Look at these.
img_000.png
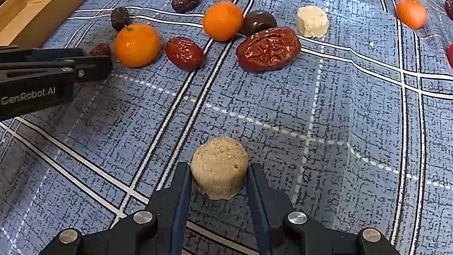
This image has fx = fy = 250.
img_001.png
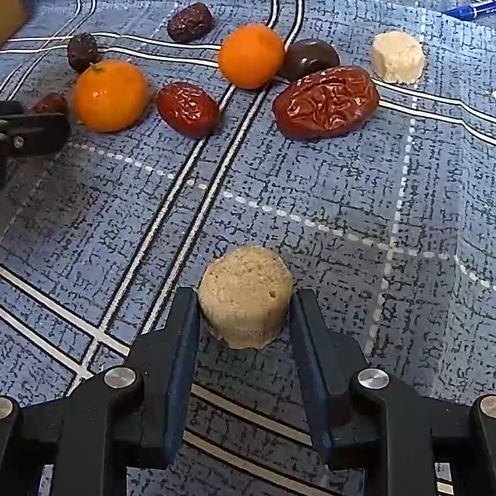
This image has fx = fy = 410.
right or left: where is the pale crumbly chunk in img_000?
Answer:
Right
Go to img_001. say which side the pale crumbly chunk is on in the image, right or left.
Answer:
Right
